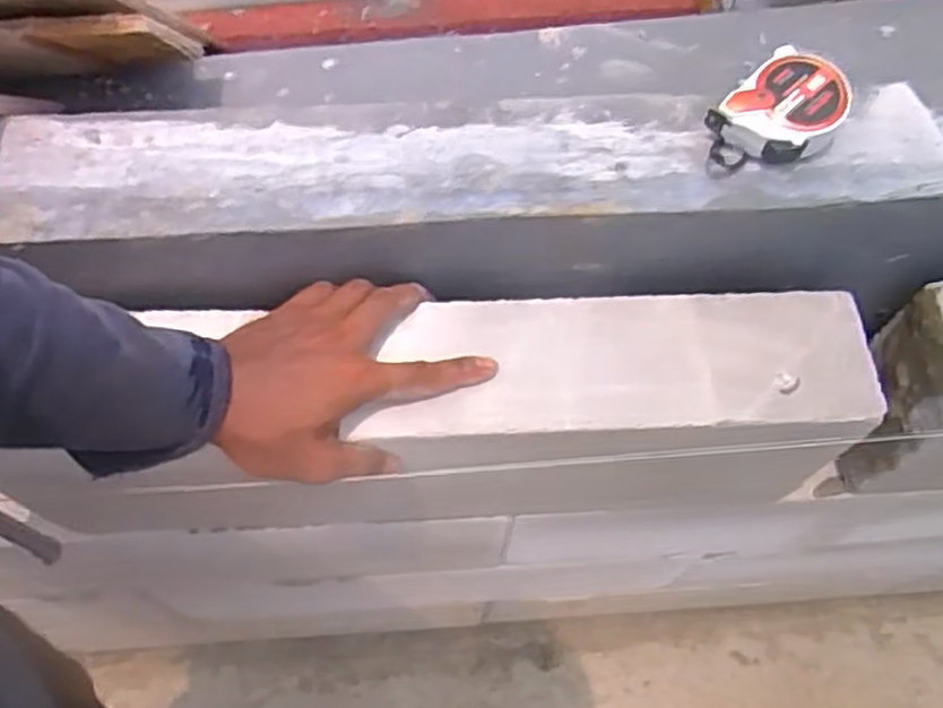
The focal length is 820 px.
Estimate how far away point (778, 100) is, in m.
0.505
